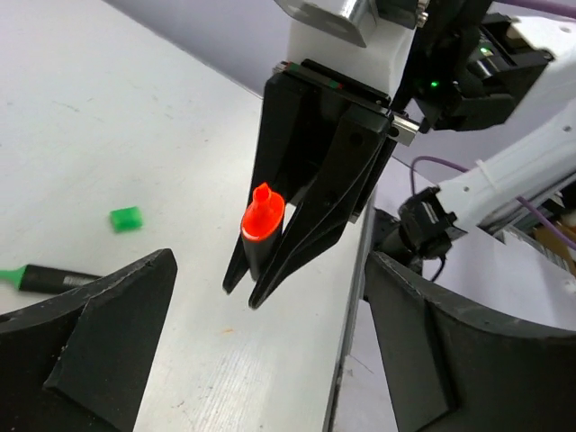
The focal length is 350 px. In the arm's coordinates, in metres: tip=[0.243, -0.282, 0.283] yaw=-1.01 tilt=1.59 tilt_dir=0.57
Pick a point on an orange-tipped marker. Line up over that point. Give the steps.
Orange-tipped marker: at (263, 220)
Spot straight below the gripper: (157, 402)
Offset right in the picture ≈ -0.003 m
Offset up in the picture ≈ 0.022 m
Picture right, in the arm's axes = (cos(yaw), sin(yaw)) = (cos(-1.01), sin(-1.01)) = (0.532, -0.847)
Picture up, in the arm's axes = (-sin(yaw), cos(yaw)) = (0.847, 0.532)
Move = offset right × picture right + offset up × picture up = -0.003 × (0.532, -0.847) + 0.022 × (0.847, 0.532) = (0.017, 0.014) m
Goal = tip + move = (0.243, -0.282) + (0.017, 0.014) = (0.260, -0.268) m
Distance to move = √(0.017² + 0.014²) = 0.022 m
Lined up before the move (within 0.02 m)? 0.022 ≥ 0.02, so no
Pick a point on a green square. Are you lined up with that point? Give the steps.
Green square: at (127, 220)
Spot straight below the gripper: (157, 402)
Offset right in the picture ≈ -0.081 m
Offset up in the picture ≈ 0.183 m
Picture right, in the arm's axes = (cos(yaw), sin(yaw)) = (cos(-1.01), sin(-1.01)) = (0.532, -0.847)
Picture up, in the arm's axes = (-sin(yaw), cos(yaw)) = (0.847, 0.532)
Move = offset right × picture right + offset up × picture up = -0.081 × (0.532, -0.847) + 0.183 × (0.847, 0.532) = (0.112, 0.166) m
Goal = tip + move = (0.243, -0.282) + (0.112, 0.166) = (0.355, -0.116) m
Distance to move = √(0.112² + 0.166²) = 0.200 m
Lined up (within 0.02 m)? 0.200 ≥ 0.02, so no
